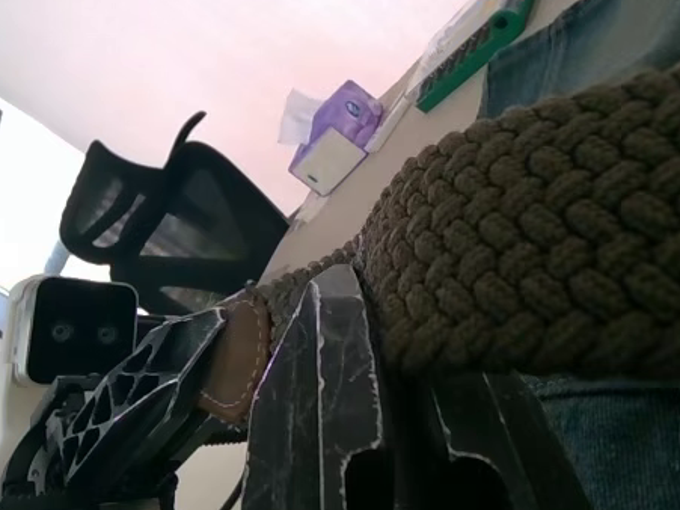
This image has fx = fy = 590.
camera-nearest of pixel (91,344) and pixel (165,498) ... Pixel (165,498).
distance between pixel (55,463) and pixel (91,344) ... 59 millimeters.
more remote of pixel (109,399) and pixel (453,227) ... Pixel (109,399).
